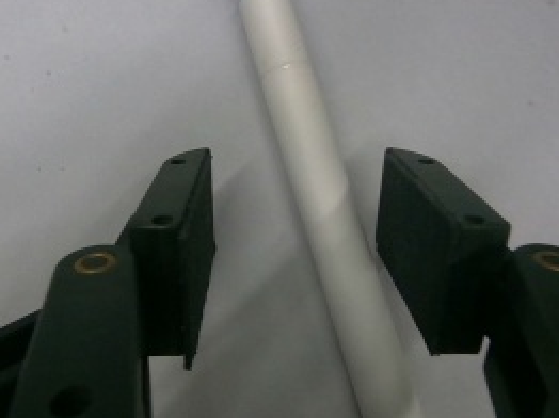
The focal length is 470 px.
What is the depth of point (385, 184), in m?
0.099
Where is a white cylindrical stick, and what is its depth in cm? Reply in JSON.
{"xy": [378, 372], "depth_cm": 9.6}
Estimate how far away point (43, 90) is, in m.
0.118
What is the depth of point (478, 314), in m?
0.077
